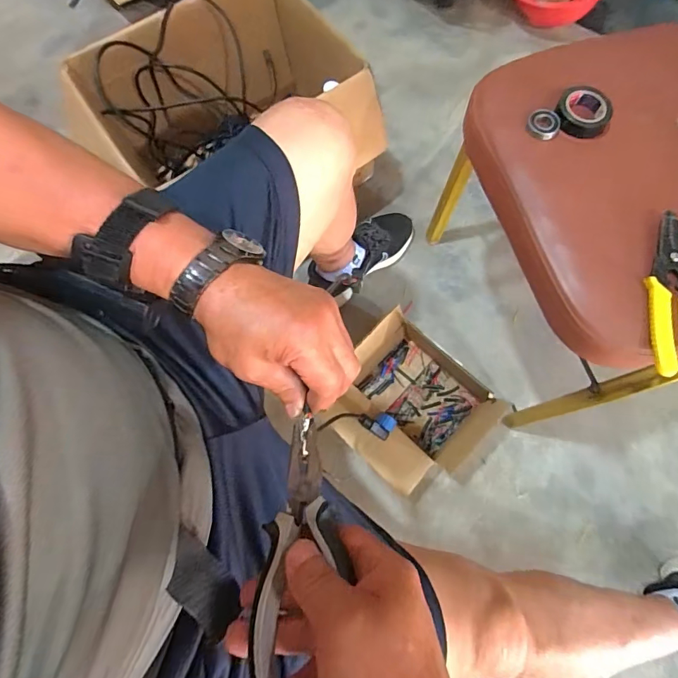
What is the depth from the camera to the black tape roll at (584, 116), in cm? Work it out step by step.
Edges: (555, 110), (613, 110)
True size across the view ≈ 6.3 cm
Apparent size = 613 - 555 = 58 px
Focal length ≈ 440 px
Distance from the camera = focal length * true size / apparent size = 440 * 6.3 / 58 = 47.8 cm
